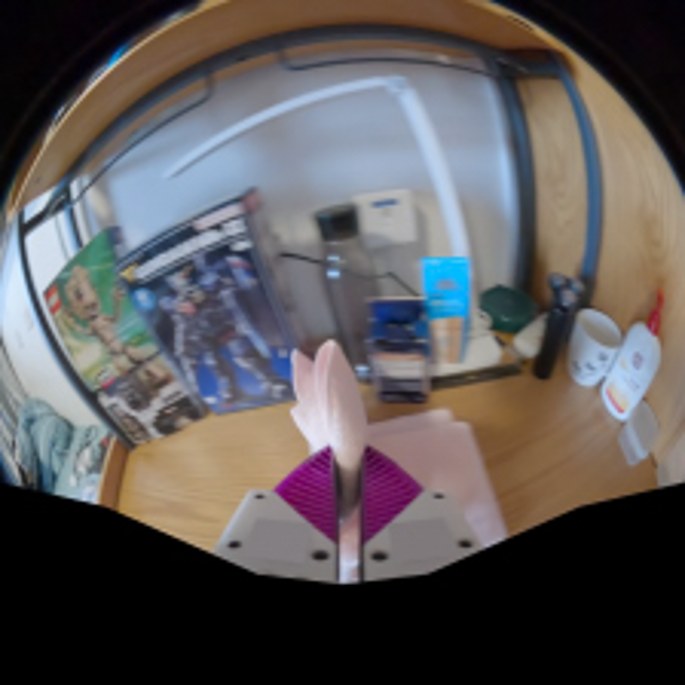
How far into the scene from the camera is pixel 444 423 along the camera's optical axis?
317mm

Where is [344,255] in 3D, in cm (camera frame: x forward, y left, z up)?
(30.0, -0.1, 10.0)

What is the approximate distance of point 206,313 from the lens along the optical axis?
0.292 metres

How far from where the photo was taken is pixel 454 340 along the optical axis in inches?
13.67

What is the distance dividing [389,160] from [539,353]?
1.261ft

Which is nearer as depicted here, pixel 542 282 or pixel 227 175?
pixel 227 175

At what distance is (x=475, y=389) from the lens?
0.354 m

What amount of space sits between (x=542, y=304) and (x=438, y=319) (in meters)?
0.334

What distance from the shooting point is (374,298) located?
12.75 inches

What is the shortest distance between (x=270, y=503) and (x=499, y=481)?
0.277 m

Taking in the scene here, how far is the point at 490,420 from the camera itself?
30.8 centimetres

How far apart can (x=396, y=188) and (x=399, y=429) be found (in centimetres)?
37.8

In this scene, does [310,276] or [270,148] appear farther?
[310,276]

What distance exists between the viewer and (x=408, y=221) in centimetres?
38.3

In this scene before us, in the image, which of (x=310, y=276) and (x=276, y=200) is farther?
(x=310, y=276)

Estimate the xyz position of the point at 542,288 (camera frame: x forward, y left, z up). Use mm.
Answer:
(441, -424, 112)

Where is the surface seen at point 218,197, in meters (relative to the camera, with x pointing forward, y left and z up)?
(0.363, 0.208, 0.241)

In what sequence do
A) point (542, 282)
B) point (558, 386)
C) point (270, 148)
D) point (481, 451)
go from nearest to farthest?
point (481, 451), point (558, 386), point (270, 148), point (542, 282)

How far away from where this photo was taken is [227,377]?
14.31 inches

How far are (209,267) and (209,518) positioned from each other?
1.065ft

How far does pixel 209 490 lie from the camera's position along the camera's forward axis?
1.006 ft

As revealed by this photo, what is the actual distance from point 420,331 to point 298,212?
0.277 meters

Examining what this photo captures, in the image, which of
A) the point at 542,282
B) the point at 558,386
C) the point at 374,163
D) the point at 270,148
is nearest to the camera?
the point at 558,386
